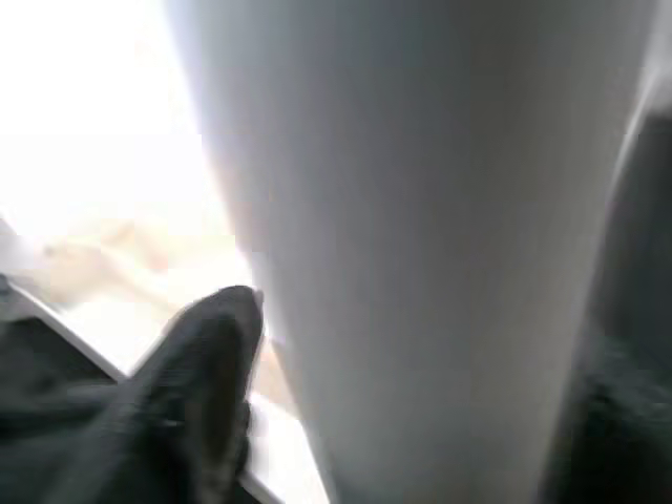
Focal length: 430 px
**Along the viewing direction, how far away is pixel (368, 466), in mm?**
approximately 64 millimetres

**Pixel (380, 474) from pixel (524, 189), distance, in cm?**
approximately 4.6 centimetres

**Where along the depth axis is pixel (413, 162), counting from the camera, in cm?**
approximately 4.3 centimetres

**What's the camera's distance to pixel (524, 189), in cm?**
approximately 4.6 centimetres

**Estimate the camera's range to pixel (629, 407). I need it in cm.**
approximately 5.8 centimetres

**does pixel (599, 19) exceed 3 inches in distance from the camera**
nope

